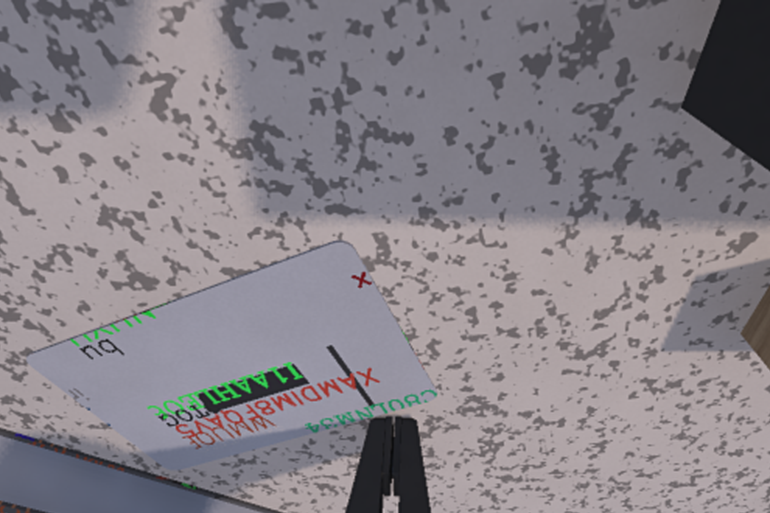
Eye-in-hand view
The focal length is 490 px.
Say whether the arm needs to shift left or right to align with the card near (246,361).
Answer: left
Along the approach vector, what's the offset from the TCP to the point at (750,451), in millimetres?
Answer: about 5 millimetres
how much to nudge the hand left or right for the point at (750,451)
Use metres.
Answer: right: 0.107 metres
